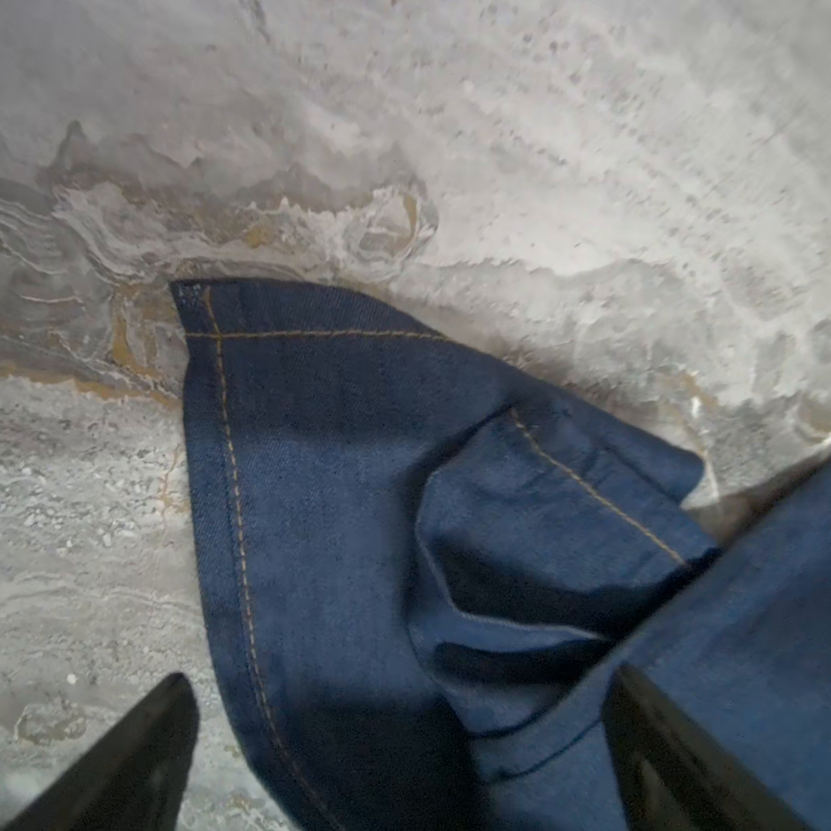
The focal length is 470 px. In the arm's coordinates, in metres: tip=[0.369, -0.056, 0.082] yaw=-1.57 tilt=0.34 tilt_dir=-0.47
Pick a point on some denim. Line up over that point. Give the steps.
Denim: at (451, 549)
Spot straight below the gripper: (372, 555)
Offset right in the picture: about 0.025 m
Offset up in the picture: about 0.003 m
Picture right, in the arm's axes = (cos(yaw), sin(yaw)) = (cos(-1.57), sin(-1.57)) = (0.001, -1.000)
Picture up, in the arm's axes = (-sin(yaw), cos(yaw)) = (1.000, 0.001)
Move = offset right * picture right + offset up * picture up = 0.025 * (0.001, -1.000) + 0.003 * (1.000, 0.001) = (0.003, -0.025) m
Target = tip + move = (0.369, -0.056) + (0.003, -0.025) = (0.372, -0.081) m
Distance to move = sqrt(0.003^2 + (-0.025)^2) = 0.025 m
Already lined up (within 0.02 m)? 0.025 >= 0.02, so no
